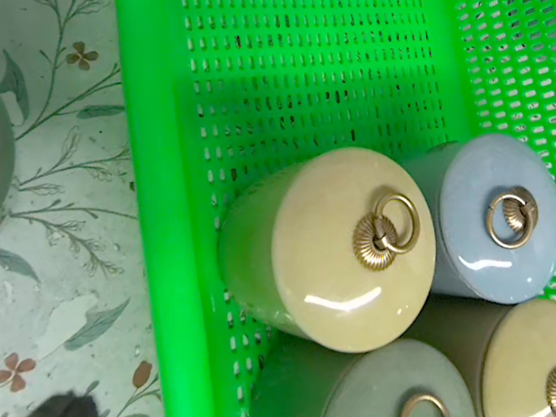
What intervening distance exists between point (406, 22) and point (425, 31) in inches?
0.61

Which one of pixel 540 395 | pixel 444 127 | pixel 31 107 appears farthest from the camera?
pixel 444 127

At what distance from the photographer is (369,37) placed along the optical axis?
1.134 ft

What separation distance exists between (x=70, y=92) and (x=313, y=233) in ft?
0.478

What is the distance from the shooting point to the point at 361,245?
0.227m

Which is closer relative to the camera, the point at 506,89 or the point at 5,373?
the point at 5,373

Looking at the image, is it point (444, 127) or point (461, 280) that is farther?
point (444, 127)

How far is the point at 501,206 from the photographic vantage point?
0.258m

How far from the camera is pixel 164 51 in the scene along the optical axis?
209mm

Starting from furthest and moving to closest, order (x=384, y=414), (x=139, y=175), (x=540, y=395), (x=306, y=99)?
(x=306, y=99)
(x=540, y=395)
(x=384, y=414)
(x=139, y=175)

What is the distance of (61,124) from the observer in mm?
286

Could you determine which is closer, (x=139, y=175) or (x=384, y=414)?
(x=139, y=175)

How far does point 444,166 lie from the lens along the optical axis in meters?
0.266

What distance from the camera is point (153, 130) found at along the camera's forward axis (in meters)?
0.202

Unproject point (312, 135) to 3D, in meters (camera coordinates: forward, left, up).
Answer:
(0.327, -0.021, 0.041)

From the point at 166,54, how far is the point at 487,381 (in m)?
0.192

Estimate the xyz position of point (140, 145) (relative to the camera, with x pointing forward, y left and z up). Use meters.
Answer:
(0.199, 0.046, 0.022)

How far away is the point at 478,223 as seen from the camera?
259 mm

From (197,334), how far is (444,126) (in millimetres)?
226

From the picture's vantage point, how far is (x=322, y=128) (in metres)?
0.329

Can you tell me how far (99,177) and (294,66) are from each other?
11.9 cm

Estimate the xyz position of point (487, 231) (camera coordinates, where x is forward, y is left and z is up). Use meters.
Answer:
(0.257, -0.100, -0.010)

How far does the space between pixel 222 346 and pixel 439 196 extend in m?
0.129
